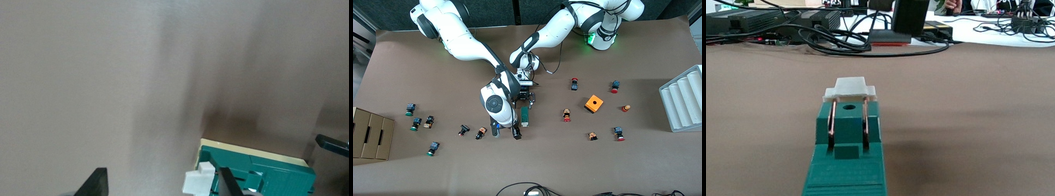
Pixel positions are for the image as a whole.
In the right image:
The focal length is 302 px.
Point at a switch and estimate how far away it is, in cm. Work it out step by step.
Pixel: (844, 184)
Edges: (805, 177), (885, 171)
Apparent span = sqrt((885 - 805)**2 + (177 - 171)**2) = 80 px
Real span ~ 4.3 cm
Depth = focal length * real span / apparent span = 302 * 4.3 / 80 = 16.2 cm
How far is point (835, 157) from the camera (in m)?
0.178
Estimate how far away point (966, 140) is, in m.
0.264
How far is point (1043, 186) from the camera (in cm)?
20.4
